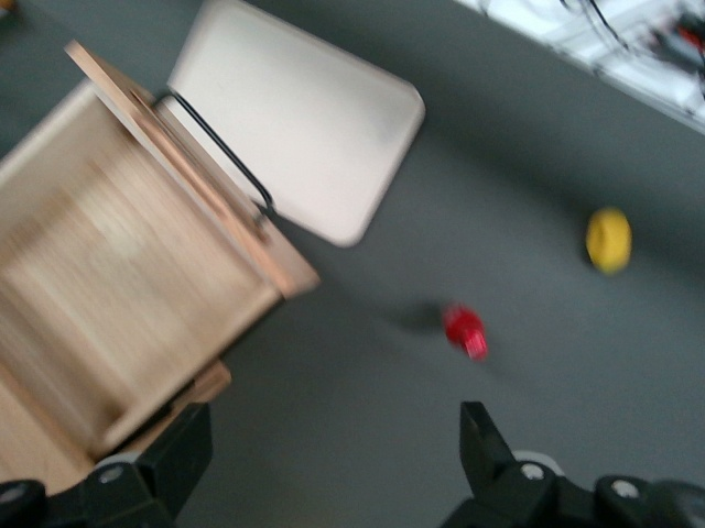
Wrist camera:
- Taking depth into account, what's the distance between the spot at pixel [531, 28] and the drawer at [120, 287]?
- About 26.8 inches.
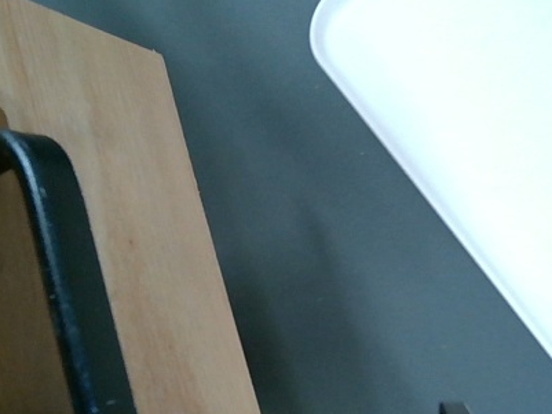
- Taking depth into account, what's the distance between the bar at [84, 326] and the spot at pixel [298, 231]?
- About 11.4 inches.
